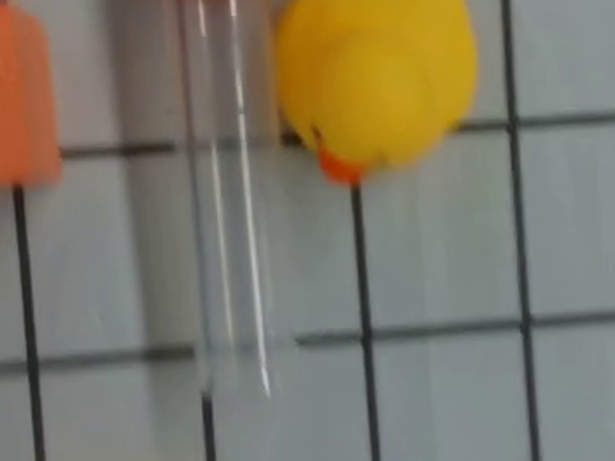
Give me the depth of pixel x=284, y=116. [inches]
10.6
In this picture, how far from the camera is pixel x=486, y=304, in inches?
10.9
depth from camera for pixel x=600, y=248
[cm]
27.6
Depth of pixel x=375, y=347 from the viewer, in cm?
27.7
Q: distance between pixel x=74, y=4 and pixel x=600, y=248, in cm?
14.8
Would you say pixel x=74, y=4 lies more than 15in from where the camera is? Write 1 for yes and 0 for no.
0
